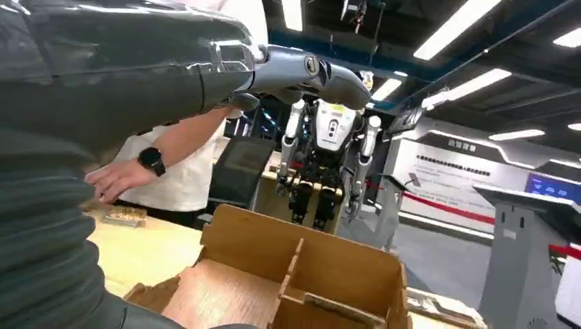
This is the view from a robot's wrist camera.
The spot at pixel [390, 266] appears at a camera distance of three hundred four millimetres.
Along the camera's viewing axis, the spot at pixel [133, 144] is seven hundred six millimetres out.
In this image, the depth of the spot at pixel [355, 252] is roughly three hundred six millimetres.
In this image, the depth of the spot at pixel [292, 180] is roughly two thousand two hundred eighty-nine millimetres.
